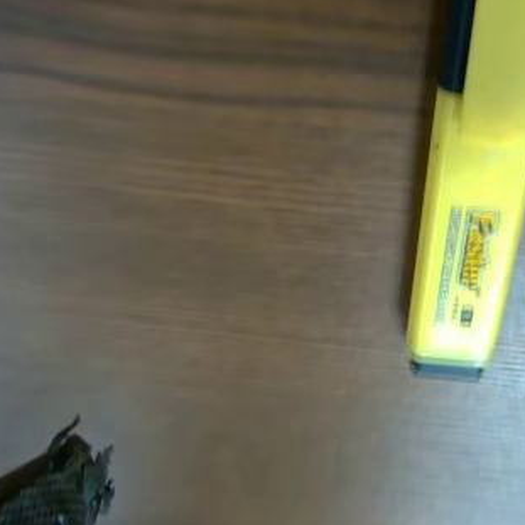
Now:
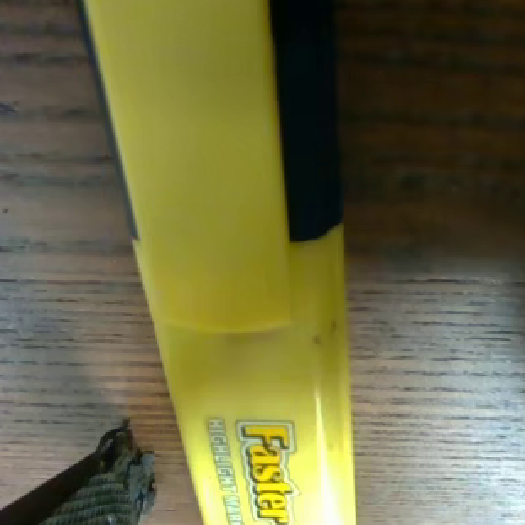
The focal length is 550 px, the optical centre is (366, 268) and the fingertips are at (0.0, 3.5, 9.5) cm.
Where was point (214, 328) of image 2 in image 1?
[480, 146]
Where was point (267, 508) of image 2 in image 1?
[466, 277]
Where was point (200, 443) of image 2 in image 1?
[442, 224]
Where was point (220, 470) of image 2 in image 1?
[448, 245]
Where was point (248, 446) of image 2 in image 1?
[470, 229]
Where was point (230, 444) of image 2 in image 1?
[460, 227]
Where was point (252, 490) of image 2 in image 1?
[462, 262]
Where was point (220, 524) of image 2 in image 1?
[434, 287]
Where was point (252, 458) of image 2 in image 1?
[469, 238]
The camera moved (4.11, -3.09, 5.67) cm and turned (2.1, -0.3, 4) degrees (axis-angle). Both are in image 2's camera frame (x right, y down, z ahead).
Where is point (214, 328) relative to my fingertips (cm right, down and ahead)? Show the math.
Same point in image 1: (480, 146)
Lens distortion: small
With the camera's turn undone = (480, 146) rotated by (-2.1, 0.3, -4) degrees = (474, 159)
Shift in x = 474 - 214 = 260 px
Pixels from centre = 474 - 366 = 108 px
Depth = (focal length × move right - pixels from centre × move ahead) / shift = (550 × 4.11 - 108 × 5.67) / 260 = (2260.5 - 612.36) / 260 = 1648.14 / 260 = 6.3 cm
Right of the camera = (x - centre x) × depth / focal length = (214 - 366) × 6.3 / 550 = -1.7 cm
Down from the camera = (y - centre y) × depth / focal length = (328 - 268) × 6.3 / 550 = 0.7 cm
From the fingertips = (right, down, depth) - fingertips = (-1.7, 0.7, 6.3) - (0.0, 3.5, 9.5) = (-1.7, -2.8, -3.2) cm
Between the fingers? no
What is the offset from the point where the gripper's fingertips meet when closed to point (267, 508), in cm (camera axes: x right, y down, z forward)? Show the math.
Same point in image 1: (466, 277)
Lens distortion: small
With the camera's turn undone = (466, 277) rotated by (-2.1, 0.3, -4) degrees = (470, 290)
Shift in y = 290 - 508 = -218 px
Pixels from centre = 290 - 268 = 22 px
Depth = (focal length × move down - pixels from centre × move ahead) / shift = (550 × (-3.09) - 22 × 5.67) / (-218) = (-1699.5 - 124.74) / (-218) = -1824.24 / (-218) = 8.4 cm
Right of the camera = (x - centre x) × depth / focal length = (267 - 366) × 8.4 / 550 = -1.5 cm
Down from the camera = (y - centre y) × depth / focal length = (508 - 268) × 8.4 / 550 = 3.7 cm
From the fingertips = (right, down, depth) - fingertips = (-1.5, 3.7, 8.4) - (0.0, 3.5, 9.5) = (-1.5, 0.2, -1.1) cm
Between the fingers? yes
